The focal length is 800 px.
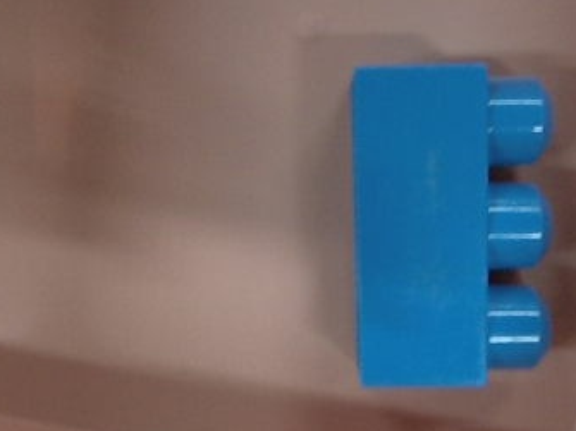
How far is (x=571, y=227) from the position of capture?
268 millimetres

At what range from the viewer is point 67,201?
29.1 cm

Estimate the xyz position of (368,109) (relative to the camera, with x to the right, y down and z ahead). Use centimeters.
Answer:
(2.4, -3.2, 23.8)

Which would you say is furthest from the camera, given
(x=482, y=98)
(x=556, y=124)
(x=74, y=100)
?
(x=74, y=100)

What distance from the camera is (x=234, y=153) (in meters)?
0.286

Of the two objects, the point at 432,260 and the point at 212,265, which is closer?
the point at 432,260

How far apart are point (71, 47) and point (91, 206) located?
0.187 ft

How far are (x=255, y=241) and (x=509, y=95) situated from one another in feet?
0.332

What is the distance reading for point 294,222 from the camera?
28.3 centimetres

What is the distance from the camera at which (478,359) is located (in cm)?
23.8

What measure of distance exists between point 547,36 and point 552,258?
75 millimetres

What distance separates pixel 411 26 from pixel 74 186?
0.132 meters

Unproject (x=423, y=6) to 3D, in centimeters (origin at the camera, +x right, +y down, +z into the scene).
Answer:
(4.7, -7.2, 27.6)

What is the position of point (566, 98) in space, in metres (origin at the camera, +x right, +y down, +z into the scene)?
(0.094, -0.039, 0.267)

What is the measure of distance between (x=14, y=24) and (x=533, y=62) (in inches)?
7.15

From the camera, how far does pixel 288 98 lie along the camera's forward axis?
0.284m

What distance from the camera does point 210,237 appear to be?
28.6 cm

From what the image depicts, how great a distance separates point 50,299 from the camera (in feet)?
0.960

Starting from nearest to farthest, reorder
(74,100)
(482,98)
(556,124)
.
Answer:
(482,98) < (556,124) < (74,100)

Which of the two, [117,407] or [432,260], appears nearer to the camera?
[432,260]

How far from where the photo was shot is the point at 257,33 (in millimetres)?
284

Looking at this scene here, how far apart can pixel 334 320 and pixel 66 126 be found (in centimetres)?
11.8

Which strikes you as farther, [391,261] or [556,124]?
[556,124]
